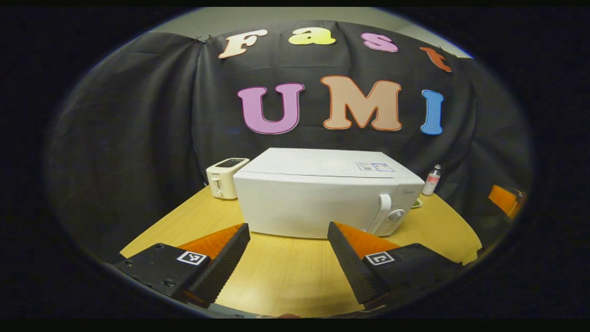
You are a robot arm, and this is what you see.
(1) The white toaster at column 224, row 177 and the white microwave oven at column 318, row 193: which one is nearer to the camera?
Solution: the white microwave oven
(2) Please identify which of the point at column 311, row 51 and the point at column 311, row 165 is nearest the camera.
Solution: the point at column 311, row 165
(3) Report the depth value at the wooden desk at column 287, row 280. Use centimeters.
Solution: roughly 25.5 centimetres
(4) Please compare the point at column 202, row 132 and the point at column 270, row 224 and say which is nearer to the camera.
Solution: the point at column 270, row 224
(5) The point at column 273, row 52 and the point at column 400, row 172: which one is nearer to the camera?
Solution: the point at column 400, row 172
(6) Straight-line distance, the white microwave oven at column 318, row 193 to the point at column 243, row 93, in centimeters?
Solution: roughly 61.8 centimetres
